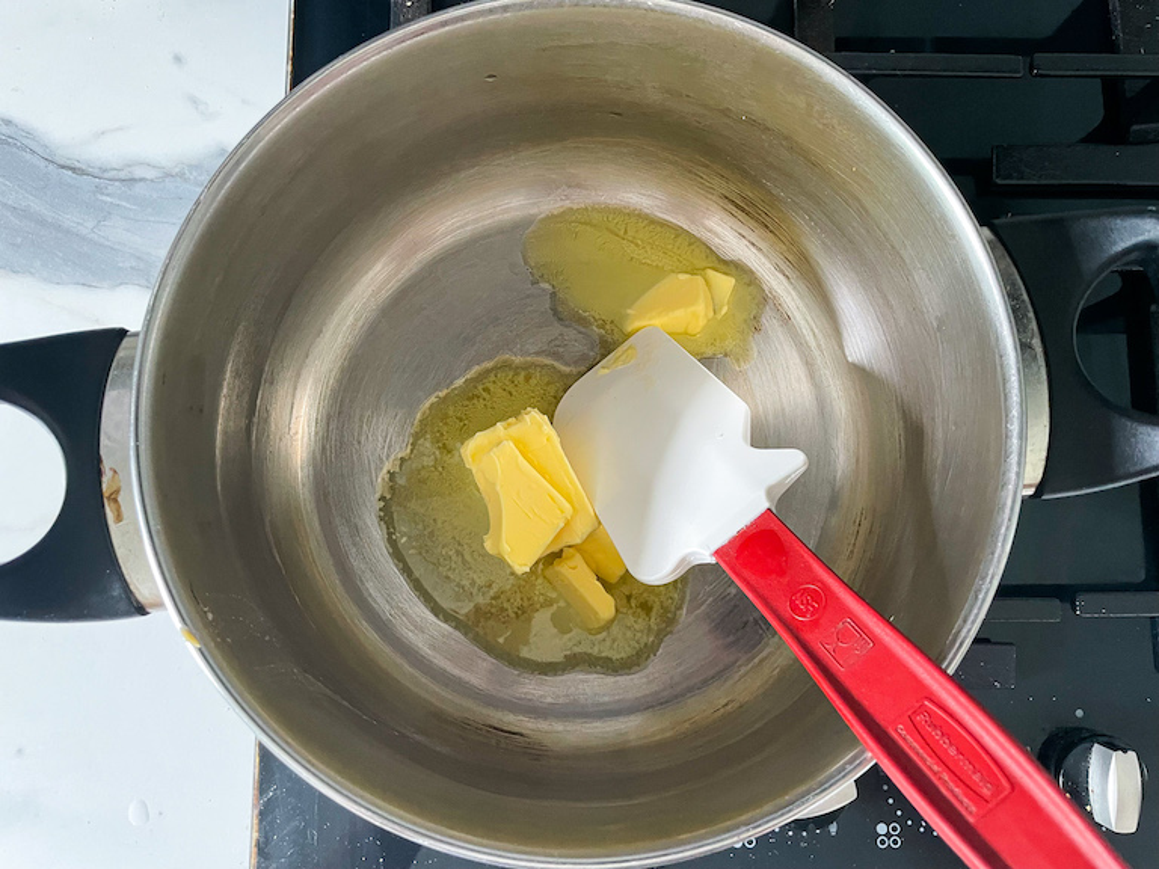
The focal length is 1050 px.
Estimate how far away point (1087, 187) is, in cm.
36.5
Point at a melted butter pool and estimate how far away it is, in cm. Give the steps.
Location: (476, 575)
Edge pixels: (421, 412), (584, 669)
Size in the image = √((584 − 421)² + (669 − 412)²) = 304 px
Real size ≈ 11.9 cm
Distance from the camera = focal length × real size ÷ size in the image = 1050 × 11.9 ÷ 304 = 41.1 cm
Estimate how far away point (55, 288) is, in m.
0.406
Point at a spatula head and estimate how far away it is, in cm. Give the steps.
Location: (666, 457)
Edge pixels: (605, 361), (723, 542)
Size in the image = √((723 − 605)² + (542 − 361)²) = 216 px
Real size ≈ 7.9 cm
Distance from the camera = focal length × real size ÷ size in the image = 1050 × 7.9 ÷ 216 = 38.4 cm
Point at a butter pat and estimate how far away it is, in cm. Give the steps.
Location: (544, 465)
Edge pixels: (503, 421), (590, 533)
Size in the image = √((590 − 503)² + (533 − 421)²) = 142 px
Real size ≈ 5.1 cm
Distance from the camera = focal length × real size ÷ size in the image = 1050 × 5.1 ÷ 142 = 37.7 cm
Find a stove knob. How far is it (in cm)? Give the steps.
Location: (1099, 776)
Edge pixels: (1055, 733), (1138, 827)
Size in the image = √((1138 − 1055)² + (827 − 733)²) = 125 px
Real size ≈ 4.1 cm
Distance from the camera = focal length × real size ÷ size in the image = 1050 × 4.1 ÷ 125 = 34.4 cm
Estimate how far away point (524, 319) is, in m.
0.430
